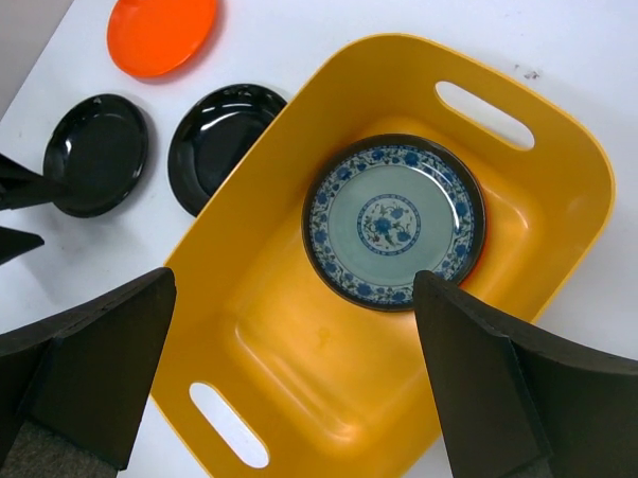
In the picture, does the blue-patterned plate at column 394, row 209 sit to the left or to the right of the jaws of the gripper? Answer in JSON. -> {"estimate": "right"}
Would the fingertips stop short of being level with the smooth yellow-orange plastic bin at column 318, row 371 if the gripper moved 0.03 m the way it points? Answer in JSON. -> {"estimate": true}
From the smooth yellow-orange plastic bin at column 318, row 371, is the gripper toward the right or left edge of the image? Answer in JSON. -> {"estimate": "left"}
The smooth yellow-orange plastic bin at column 318, row 371 stays where it is. Does the blue-patterned plate at column 394, row 209 need to move up or down in the image to get there? Answer in JSON. -> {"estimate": "down"}
